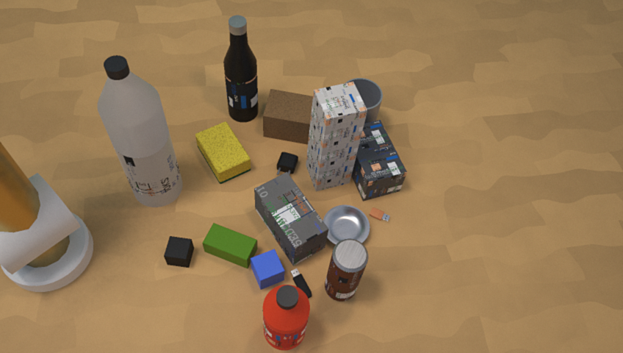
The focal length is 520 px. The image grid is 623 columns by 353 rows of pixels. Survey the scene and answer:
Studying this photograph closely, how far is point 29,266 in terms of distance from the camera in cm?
81.0

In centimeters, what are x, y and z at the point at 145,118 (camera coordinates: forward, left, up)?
(73.0, 23.5, 8.2)

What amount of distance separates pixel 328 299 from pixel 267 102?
0.383 m

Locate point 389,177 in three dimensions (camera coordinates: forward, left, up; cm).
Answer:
(90.9, -13.6, -0.2)

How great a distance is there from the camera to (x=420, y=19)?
123.8 cm

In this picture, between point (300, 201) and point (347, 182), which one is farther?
point (347, 182)

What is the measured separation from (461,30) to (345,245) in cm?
71.6

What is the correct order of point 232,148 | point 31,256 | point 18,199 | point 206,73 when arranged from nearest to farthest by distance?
point 18,199
point 31,256
point 232,148
point 206,73

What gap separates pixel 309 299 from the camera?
2.783ft

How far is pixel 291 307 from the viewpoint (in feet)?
2.253

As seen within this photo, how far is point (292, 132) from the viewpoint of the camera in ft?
3.255

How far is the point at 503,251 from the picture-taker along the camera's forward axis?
3.017 ft

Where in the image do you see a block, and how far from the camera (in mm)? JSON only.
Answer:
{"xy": [230, 245], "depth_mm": 849}

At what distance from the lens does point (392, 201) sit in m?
0.960

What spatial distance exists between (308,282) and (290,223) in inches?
4.22

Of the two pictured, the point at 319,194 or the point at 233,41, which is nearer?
the point at 233,41

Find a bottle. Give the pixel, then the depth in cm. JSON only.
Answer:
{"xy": [139, 134], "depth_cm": 74.6}

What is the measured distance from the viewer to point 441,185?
0.986 metres

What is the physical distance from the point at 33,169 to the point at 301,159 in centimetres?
49.2
